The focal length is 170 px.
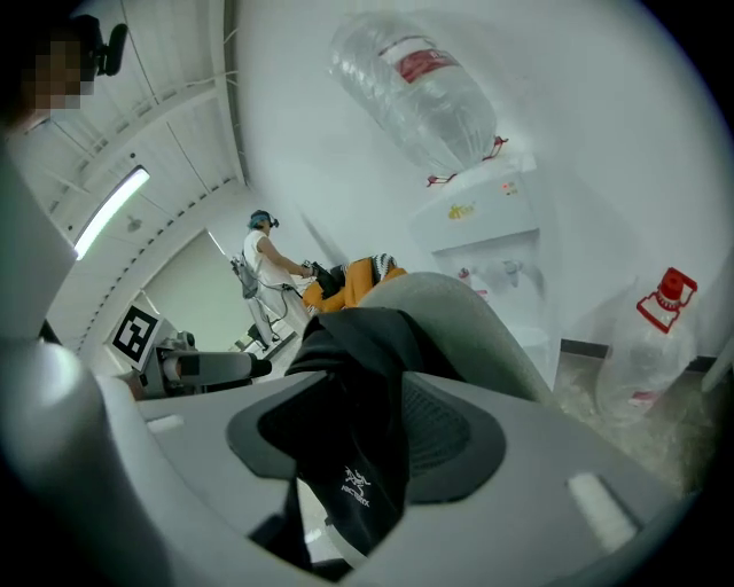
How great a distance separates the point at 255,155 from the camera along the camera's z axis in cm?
165.6

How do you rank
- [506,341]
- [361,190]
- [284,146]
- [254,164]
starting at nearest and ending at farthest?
[506,341] < [361,190] < [284,146] < [254,164]

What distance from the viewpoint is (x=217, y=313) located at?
8.964 ft

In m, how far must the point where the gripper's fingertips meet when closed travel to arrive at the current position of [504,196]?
0.372

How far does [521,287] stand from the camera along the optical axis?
13.78 inches

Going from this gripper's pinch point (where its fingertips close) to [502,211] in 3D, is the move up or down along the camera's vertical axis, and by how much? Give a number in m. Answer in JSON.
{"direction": "up", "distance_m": 0.203}

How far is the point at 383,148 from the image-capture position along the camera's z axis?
0.613 meters

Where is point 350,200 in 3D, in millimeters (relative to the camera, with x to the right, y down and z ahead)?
(-92, -558, 1006)

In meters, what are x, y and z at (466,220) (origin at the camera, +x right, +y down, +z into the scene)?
(0.220, -0.152, 0.335)

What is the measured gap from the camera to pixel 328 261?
1958mm

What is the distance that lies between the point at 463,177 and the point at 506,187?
131 millimetres

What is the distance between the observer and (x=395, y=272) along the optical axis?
104.9 centimetres

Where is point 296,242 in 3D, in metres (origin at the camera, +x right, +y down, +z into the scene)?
(-1.014, -0.704, 2.425)

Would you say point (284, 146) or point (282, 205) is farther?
point (282, 205)

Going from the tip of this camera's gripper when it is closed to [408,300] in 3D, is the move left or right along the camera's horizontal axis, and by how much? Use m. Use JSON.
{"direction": "right", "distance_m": 0.086}

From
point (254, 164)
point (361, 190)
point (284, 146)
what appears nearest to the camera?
point (361, 190)

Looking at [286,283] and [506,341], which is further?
[286,283]

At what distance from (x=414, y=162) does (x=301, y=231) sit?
188.4 centimetres

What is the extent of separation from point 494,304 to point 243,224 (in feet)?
12.280

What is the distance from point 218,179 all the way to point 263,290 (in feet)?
8.863

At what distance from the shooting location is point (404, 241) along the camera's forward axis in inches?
35.35

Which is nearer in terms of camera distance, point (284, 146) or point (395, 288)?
point (395, 288)

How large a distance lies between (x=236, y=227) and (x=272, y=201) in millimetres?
1223

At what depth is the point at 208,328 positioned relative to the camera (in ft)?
8.724

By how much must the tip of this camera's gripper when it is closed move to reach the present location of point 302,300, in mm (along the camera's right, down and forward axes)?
(-590, 50, 1486)

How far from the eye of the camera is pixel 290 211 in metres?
1.851

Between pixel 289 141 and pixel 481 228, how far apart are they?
1486mm
